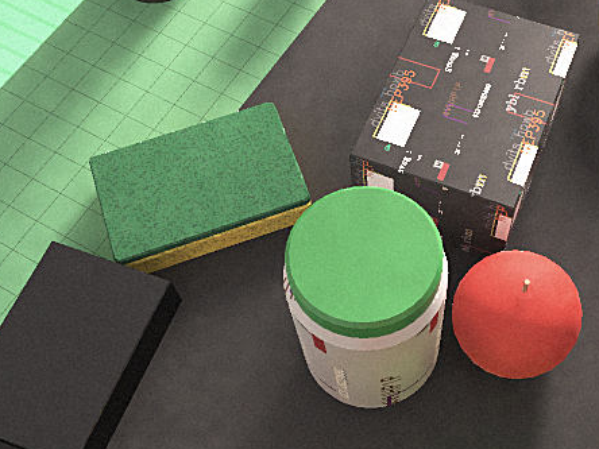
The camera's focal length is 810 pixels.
Query: What distance is the jar at pixel [367, 294] from the camera at? Answer in a sentence.
Result: The photo places the jar at pixel [367, 294] at a depth of 330 mm.
Query: Give me the range from the camera to the spot at pixel [99, 335]. Tell me briefly.
Result: The depth of the spot at pixel [99, 335] is 431 mm.
Query: From this vantage point, how far off is the box at pixel [68, 357]? Answer in a sentence.
Result: The estimated depth of the box at pixel [68, 357] from the camera is 427 mm.
Query: From this vantage point, how far off is the spot at pixel [248, 167]? Answer in a sentence.
Result: The z-distance from the camera to the spot at pixel [248, 167] is 474 mm.
Query: Work out how far the jar at pixel [367, 294] is from the box at pixel [68, 357]. Reply in plain English.
Result: Straight-line distance, the jar at pixel [367, 294] to the box at pixel [68, 357]: 179 mm.
